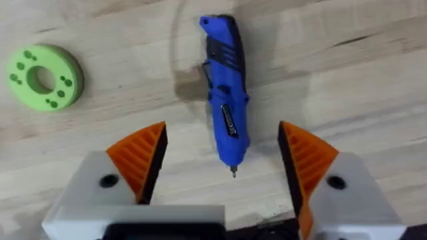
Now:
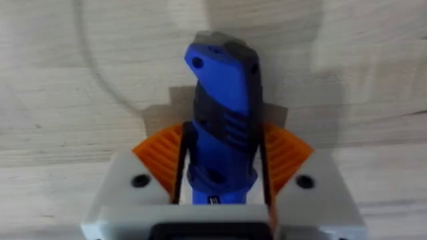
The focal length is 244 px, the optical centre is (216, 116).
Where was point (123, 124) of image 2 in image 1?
[165, 78]
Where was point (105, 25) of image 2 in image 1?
[155, 18]
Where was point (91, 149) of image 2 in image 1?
[146, 100]
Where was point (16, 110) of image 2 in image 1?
[106, 77]
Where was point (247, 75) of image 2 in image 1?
[227, 21]
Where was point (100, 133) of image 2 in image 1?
[152, 87]
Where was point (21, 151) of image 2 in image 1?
[104, 107]
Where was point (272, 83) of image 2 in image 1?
[245, 38]
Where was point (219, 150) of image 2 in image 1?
[220, 69]
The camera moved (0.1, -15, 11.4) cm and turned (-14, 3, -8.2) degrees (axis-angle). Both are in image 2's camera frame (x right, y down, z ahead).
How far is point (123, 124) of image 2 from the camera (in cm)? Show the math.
In image 1: (165, 78)
Lens distortion: small
Without the rotation = (165, 78) rotated by (14, -3, 8.2) degrees = (158, 4)
Parallax in y = 4 - 124 = -120 px
Pixels from centre = 4 - 116 = -112 px
Depth = (focal length * move down - pixels from centre * move ahead) / parallax = (244 * (-15) - (-112) * 11.4) / (-120) = (-3660 - (-1276.8)) / (-120) = -2383.2 / (-120) = 19.9 cm
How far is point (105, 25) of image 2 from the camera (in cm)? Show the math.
In image 1: (155, 18)
Lens distortion: small
Without the rotation = (155, 18) rotated by (14, -3, 8.2) degrees = (153, -73)
Parallax in y = -73 - 25 = -98 px
Pixels from centre = -73 - 116 = -189 px
Depth = (focal length * move down - pixels from centre * move ahead) / parallax = (244 * (-15) - (-189) * 11.4) / (-98) = (-3660 - (-2154.6)) / (-98) = -1505.4 / (-98) = 15.4 cm
